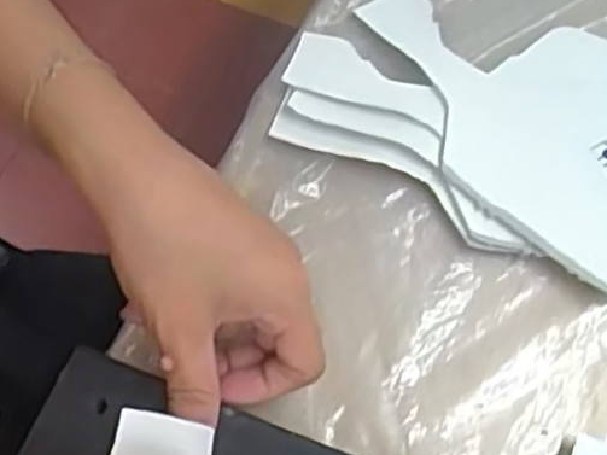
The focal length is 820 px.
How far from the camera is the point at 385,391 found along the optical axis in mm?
356

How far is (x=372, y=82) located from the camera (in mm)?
416

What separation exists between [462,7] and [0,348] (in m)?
0.290

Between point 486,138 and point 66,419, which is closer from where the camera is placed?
point 66,419

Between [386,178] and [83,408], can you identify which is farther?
[386,178]

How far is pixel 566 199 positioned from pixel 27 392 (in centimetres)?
26.6

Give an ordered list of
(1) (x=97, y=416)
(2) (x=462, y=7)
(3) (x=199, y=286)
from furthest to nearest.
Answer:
1. (2) (x=462, y=7)
2. (1) (x=97, y=416)
3. (3) (x=199, y=286)

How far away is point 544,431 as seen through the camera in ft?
1.139

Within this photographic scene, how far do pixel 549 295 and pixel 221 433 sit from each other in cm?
15.9

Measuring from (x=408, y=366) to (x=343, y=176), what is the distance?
10.0 centimetres

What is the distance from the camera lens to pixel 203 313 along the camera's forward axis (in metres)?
0.311

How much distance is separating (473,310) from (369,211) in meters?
0.068

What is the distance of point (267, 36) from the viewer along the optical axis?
4.492 feet

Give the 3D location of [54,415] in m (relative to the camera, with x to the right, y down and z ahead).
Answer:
(-0.100, 0.076, 0.345)

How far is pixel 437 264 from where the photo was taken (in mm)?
379

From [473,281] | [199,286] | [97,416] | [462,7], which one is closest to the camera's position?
[199,286]

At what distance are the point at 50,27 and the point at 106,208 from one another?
80 mm

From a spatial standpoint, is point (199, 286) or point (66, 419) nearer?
point (199, 286)

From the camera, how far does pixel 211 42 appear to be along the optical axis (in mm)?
1403

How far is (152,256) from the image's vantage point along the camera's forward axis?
0.303 m

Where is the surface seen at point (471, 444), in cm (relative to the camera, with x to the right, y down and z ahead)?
(7.1, 9.2, 34.4)

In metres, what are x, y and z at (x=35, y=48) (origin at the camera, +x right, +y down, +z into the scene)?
(-0.101, -0.068, 0.319)

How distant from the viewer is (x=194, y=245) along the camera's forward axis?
305 millimetres
